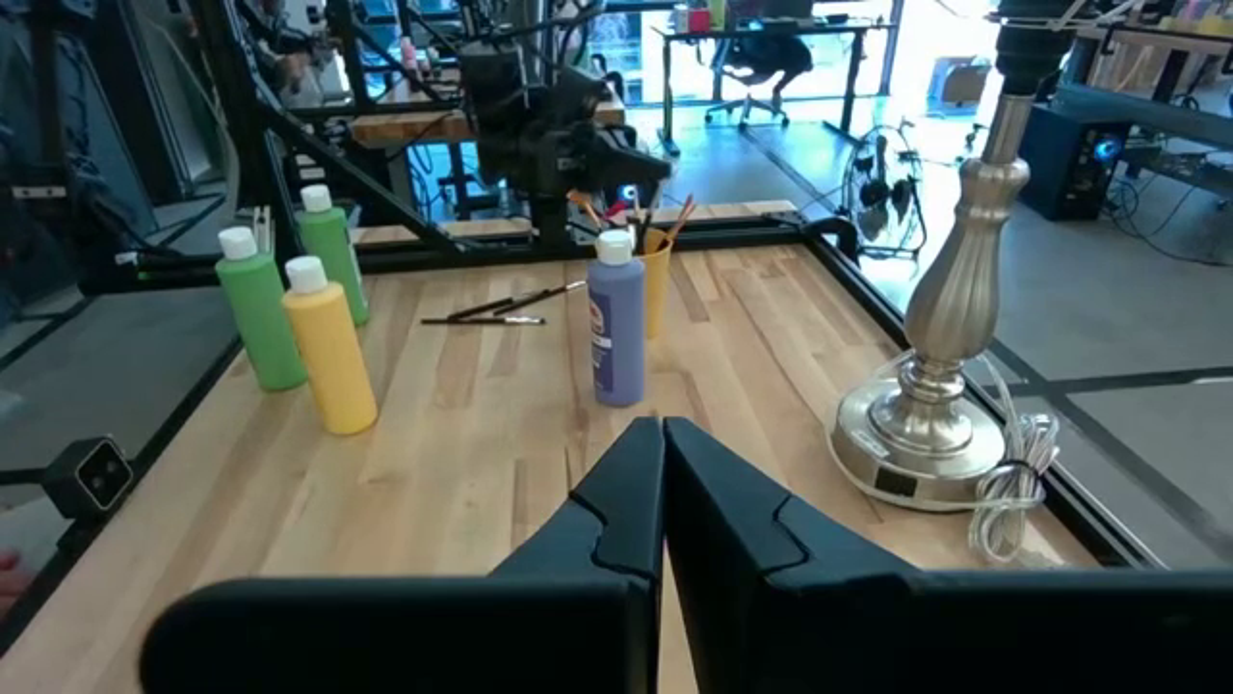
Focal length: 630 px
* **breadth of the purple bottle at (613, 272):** 4.6 centimetres.
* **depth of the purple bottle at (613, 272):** 52.7 centimetres.
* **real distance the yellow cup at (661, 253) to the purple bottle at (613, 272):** 12.0 centimetres.
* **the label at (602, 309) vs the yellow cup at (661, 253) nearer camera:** The label.
